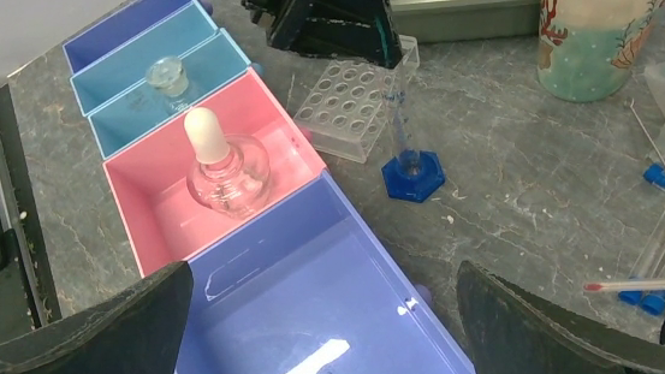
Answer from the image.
If I'm looking into the lens and want the small blue cap at column 657, row 176 moved next to the white stopper, do I move it to my left or right?
Right
After a horizontal flip of the picture, which one should I tell a viewer is the rightmost, the white stopper or the small blue cap at column 657, row 176?
The white stopper
